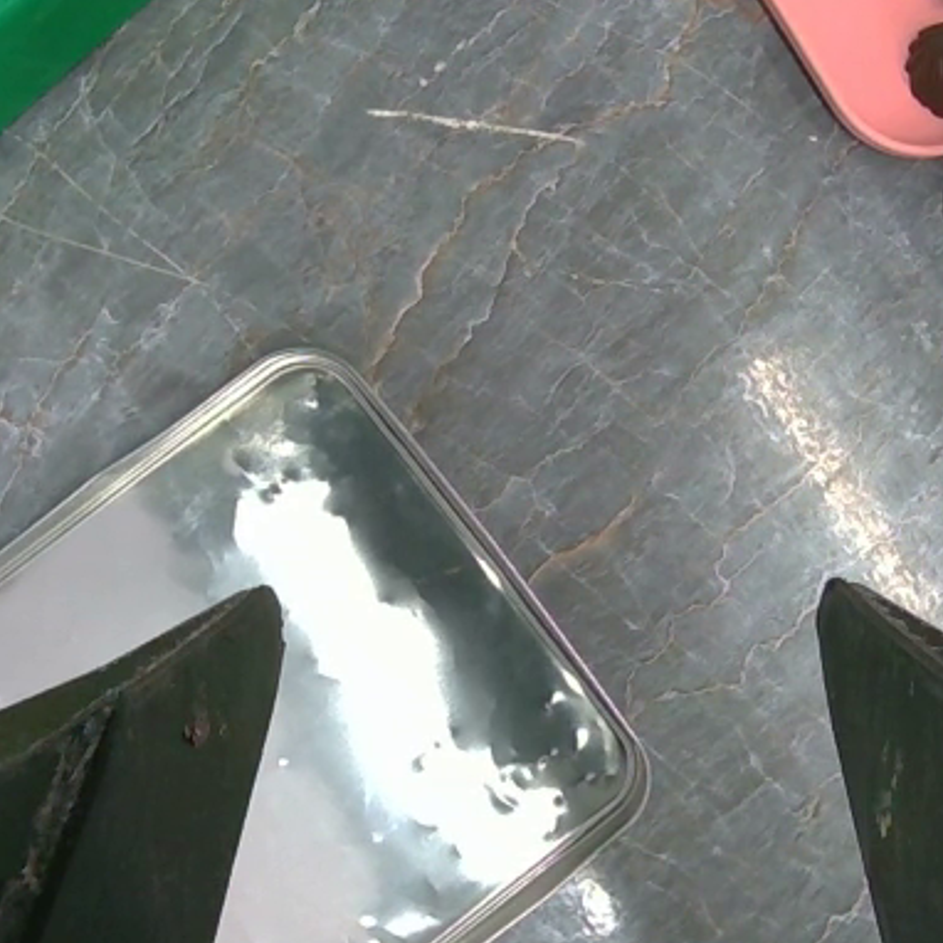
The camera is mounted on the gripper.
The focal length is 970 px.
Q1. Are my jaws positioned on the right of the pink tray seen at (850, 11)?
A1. no

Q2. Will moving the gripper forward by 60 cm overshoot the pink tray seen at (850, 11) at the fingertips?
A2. yes

